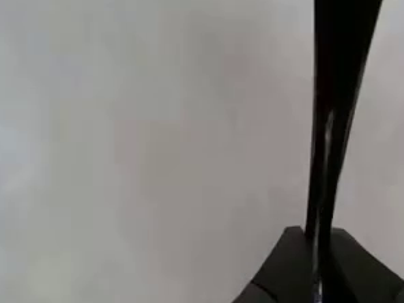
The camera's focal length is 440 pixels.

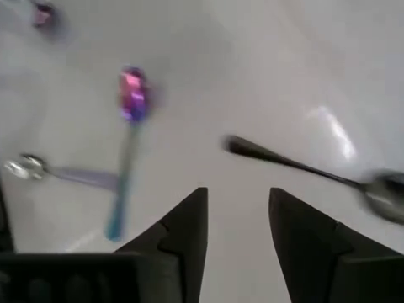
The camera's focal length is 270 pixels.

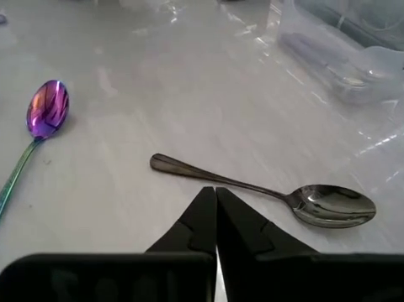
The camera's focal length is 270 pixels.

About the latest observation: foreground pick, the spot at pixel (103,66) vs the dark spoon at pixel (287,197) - The dark spoon at pixel (287,197)
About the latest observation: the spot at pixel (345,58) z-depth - 16.2 inches
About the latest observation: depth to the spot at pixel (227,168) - 10.8 inches
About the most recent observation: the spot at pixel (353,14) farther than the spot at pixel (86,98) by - 5.6 inches
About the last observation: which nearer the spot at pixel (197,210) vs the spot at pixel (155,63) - The spot at pixel (197,210)
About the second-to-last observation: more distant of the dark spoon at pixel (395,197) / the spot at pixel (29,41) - The spot at pixel (29,41)
